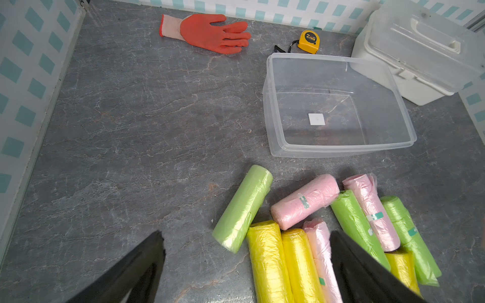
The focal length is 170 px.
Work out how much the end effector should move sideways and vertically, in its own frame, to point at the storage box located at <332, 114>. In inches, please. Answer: right 9.0 and down 1.6
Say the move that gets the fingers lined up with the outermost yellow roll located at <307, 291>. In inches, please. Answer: right 3.9 and down 8.8
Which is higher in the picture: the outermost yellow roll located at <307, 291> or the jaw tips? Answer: the jaw tips
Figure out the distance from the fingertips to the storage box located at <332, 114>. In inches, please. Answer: 17.1
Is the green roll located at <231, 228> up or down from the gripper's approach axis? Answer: down
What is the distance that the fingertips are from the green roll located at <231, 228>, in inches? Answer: 7.8
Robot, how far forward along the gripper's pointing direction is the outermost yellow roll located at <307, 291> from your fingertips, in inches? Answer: 3.2
